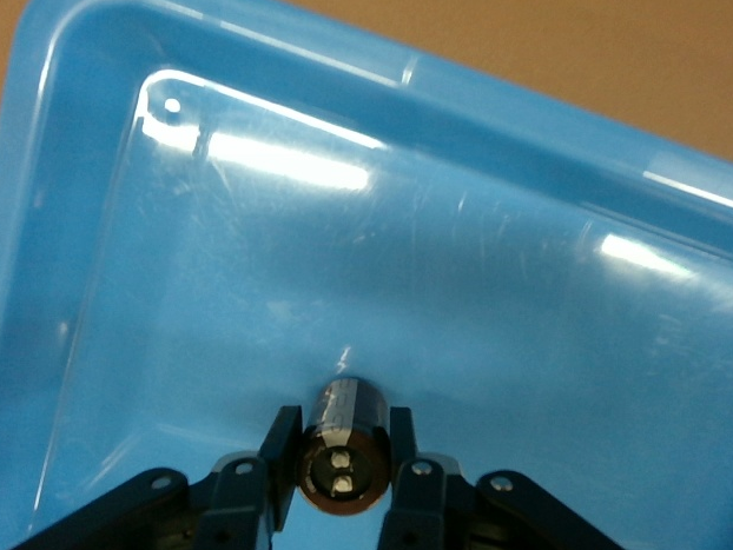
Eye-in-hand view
The distance between the lens and the capacitor located at x=343, y=443 is 0.137 m.
From the camera's viewpoint, the closer of pixel x=105, y=258 and pixel x=682, y=176 is pixel x=682, y=176.
The estimated depth of pixel x=704, y=496 from the camera is 0.184 m.
Pixel x=548, y=58 lies at roughly 0.164 m from the camera.
Judging by eye, pixel x=724, y=476 is 0.182 m from the camera.
The direct distance between pixel x=644, y=471 and the capacitor located at x=343, y=443 works out to 0.132 m.
